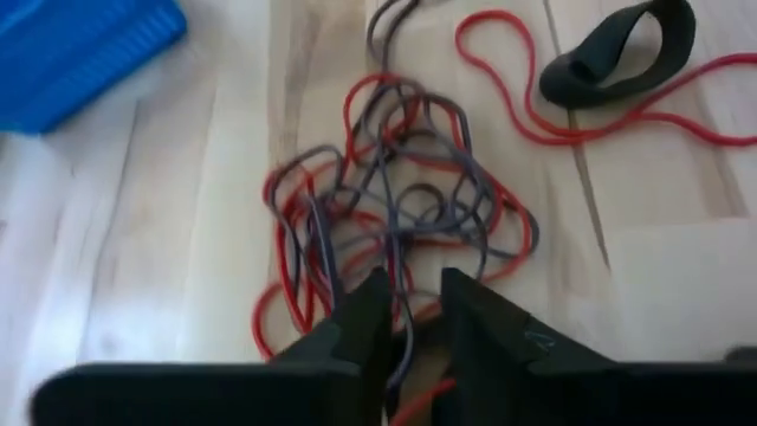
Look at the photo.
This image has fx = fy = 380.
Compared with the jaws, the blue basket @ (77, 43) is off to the left.
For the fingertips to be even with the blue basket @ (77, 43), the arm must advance 0.130 m.
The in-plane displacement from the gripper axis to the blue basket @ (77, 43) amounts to 0.177 m left and 0.074 m up.
